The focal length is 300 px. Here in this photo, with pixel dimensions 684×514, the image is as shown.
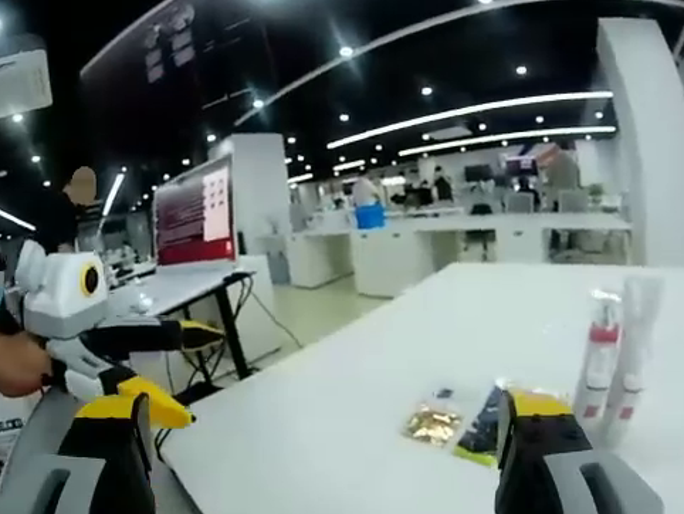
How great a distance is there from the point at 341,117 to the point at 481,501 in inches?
225.65

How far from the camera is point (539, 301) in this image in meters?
0.634

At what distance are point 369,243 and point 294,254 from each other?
4.150ft

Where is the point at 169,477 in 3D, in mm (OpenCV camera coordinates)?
(-206, 270, 247)

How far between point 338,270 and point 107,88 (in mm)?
3846

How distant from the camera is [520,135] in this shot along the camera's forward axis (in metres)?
4.805

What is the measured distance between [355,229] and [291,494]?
3.258 m

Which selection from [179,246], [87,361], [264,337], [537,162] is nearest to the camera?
[87,361]

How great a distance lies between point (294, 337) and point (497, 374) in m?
2.304

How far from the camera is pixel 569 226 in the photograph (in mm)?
1952

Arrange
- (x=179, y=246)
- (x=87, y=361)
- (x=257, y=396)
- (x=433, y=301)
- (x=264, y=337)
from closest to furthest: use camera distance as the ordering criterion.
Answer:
(x=87, y=361), (x=257, y=396), (x=179, y=246), (x=433, y=301), (x=264, y=337)

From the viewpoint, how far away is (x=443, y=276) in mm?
1031

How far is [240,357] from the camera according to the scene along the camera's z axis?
79.0 centimetres

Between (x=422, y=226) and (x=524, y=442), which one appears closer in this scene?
(x=524, y=442)

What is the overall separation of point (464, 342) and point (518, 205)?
13.895 ft

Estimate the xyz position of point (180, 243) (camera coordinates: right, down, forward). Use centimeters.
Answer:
(-38.7, -3.5, 65.3)

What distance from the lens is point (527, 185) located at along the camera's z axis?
4280 mm

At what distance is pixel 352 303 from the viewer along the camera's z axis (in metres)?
3.330

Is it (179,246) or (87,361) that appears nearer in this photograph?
(87,361)

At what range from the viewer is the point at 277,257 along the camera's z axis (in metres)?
4.552

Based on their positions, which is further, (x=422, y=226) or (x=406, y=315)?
(x=422, y=226)

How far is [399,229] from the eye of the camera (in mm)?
3048

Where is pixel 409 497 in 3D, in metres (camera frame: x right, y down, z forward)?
(0.071, 0.236, 0.222)
